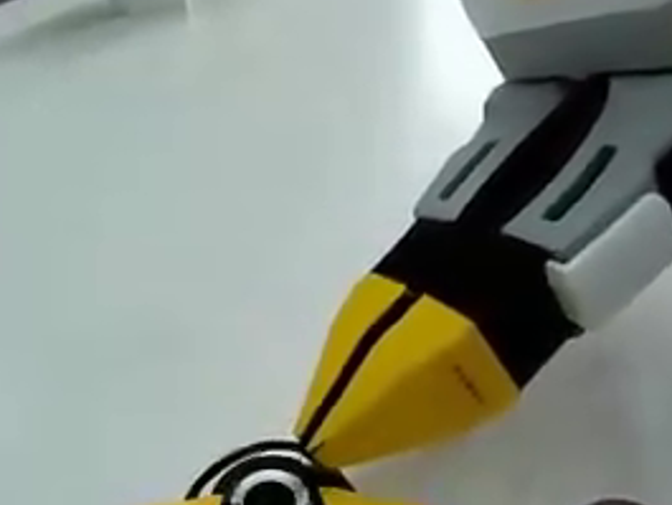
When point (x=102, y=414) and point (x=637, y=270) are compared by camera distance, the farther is point (x=102, y=414).
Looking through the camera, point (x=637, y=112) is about 0.11 m away.
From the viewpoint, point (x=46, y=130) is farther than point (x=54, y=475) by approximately 0.21 m.
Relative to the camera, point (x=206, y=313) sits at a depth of 0.20 m.
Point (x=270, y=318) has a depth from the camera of 0.20 m.
